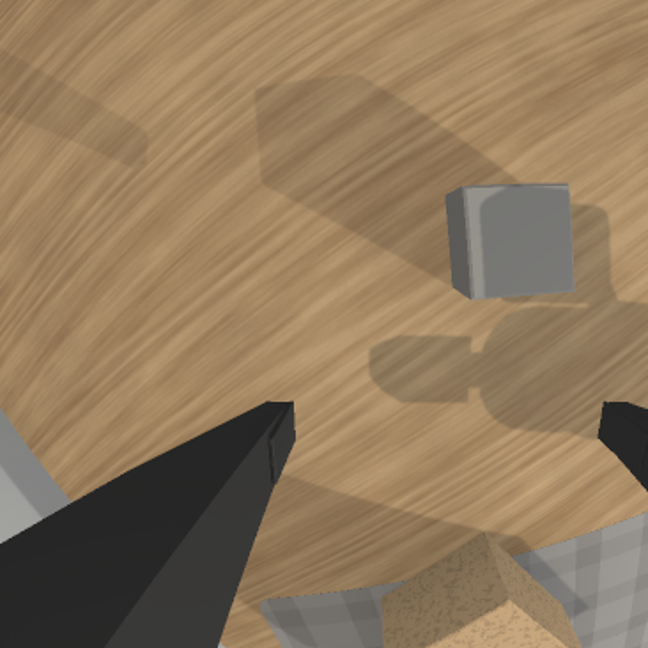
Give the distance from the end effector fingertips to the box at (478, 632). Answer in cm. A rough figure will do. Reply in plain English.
Around 13 cm, I'd say.
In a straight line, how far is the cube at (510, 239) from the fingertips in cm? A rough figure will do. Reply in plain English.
Around 7 cm to the cube at (510, 239).
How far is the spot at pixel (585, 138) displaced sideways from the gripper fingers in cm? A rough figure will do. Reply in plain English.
8 cm to the right.
